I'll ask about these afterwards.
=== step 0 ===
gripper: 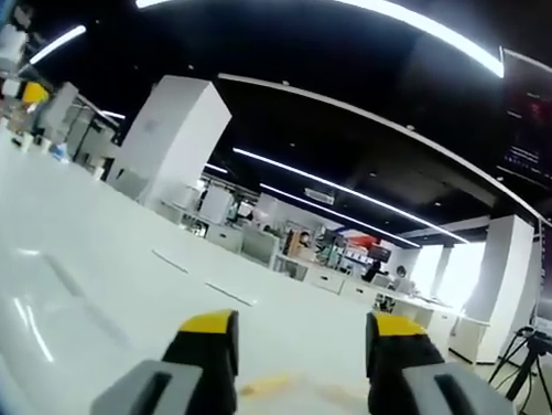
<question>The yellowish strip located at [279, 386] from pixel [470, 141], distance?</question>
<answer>3.27 m.</answer>
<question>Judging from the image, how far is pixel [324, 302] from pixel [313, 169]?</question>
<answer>4.28 m.</answer>
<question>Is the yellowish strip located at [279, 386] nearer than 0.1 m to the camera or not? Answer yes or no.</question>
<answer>No.</answer>
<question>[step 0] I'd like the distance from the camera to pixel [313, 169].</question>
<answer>4.85 m.</answer>
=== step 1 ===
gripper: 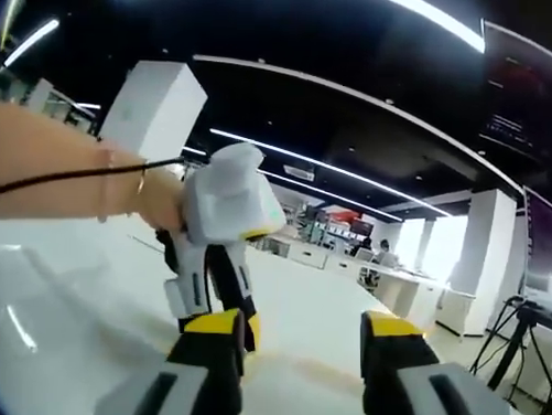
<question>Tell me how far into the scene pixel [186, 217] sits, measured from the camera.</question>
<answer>0.18 m.</answer>
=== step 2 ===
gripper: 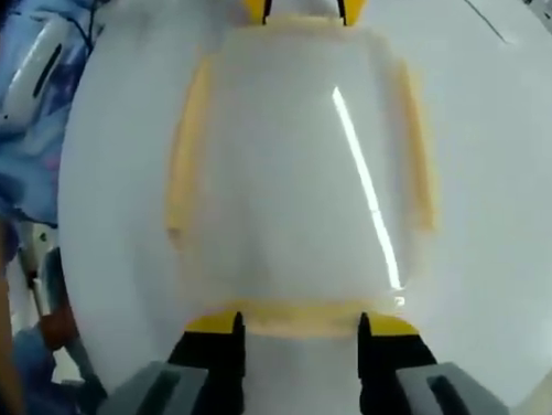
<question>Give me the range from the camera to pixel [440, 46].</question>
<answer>0.14 m.</answer>
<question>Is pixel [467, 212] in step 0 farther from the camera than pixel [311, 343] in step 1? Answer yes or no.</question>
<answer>Yes.</answer>
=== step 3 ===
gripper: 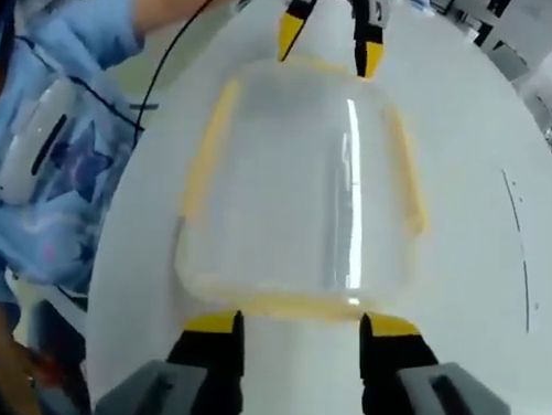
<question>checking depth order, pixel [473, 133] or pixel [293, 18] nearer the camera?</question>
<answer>Pixel [293, 18].</answer>
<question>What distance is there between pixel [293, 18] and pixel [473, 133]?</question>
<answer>0.37 m.</answer>
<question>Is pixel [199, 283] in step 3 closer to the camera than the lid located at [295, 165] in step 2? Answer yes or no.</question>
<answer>No.</answer>
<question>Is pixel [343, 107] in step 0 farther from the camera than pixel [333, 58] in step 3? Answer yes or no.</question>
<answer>Yes.</answer>
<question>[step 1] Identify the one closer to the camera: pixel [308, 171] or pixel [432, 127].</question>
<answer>Pixel [432, 127].</answer>
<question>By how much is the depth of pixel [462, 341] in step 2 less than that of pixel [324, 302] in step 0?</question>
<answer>0.68 m.</answer>
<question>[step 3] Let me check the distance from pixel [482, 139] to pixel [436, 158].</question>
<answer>0.18 m.</answer>
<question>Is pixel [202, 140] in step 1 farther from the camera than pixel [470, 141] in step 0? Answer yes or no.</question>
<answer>Yes.</answer>
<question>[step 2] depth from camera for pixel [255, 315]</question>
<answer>0.12 m.</answer>
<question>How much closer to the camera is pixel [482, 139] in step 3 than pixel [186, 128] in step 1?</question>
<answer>3.21 m.</answer>
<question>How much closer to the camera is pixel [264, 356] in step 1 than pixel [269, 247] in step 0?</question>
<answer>2.02 m.</answer>
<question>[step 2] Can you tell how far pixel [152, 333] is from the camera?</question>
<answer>0.13 m.</answer>
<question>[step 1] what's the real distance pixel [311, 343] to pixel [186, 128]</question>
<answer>3.87 m.</answer>
